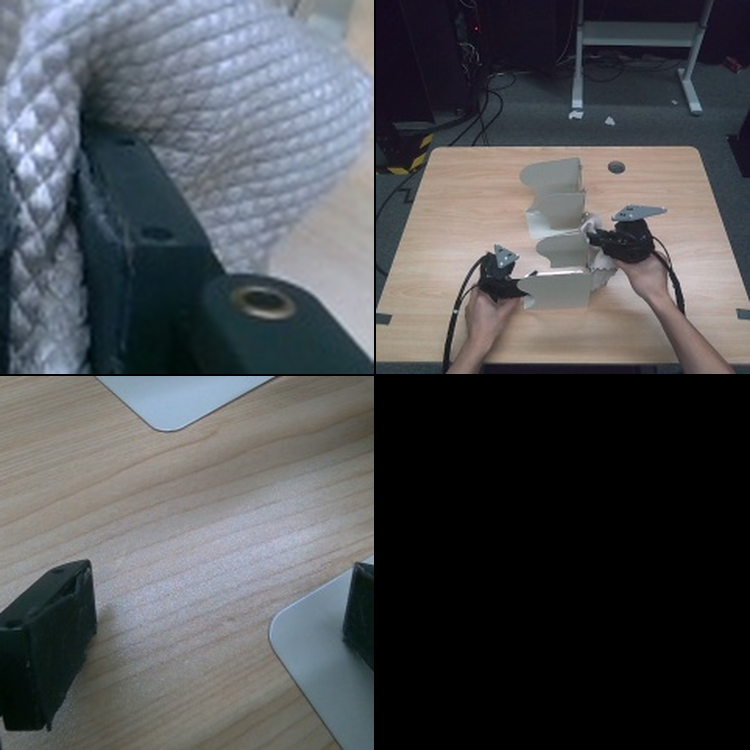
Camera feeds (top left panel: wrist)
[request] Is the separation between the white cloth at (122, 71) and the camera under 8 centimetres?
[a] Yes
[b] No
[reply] [b]
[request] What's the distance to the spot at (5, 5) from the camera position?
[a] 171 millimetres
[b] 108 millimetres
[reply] [b]
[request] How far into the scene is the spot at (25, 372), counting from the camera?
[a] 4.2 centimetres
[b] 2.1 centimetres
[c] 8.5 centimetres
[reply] [c]
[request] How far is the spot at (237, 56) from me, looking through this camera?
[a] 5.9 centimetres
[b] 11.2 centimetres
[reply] [b]
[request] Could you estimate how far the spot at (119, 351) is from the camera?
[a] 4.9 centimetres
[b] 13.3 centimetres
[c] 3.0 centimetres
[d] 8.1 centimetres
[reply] [d]
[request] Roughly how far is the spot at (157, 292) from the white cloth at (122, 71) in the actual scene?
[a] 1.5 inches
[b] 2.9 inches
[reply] [a]
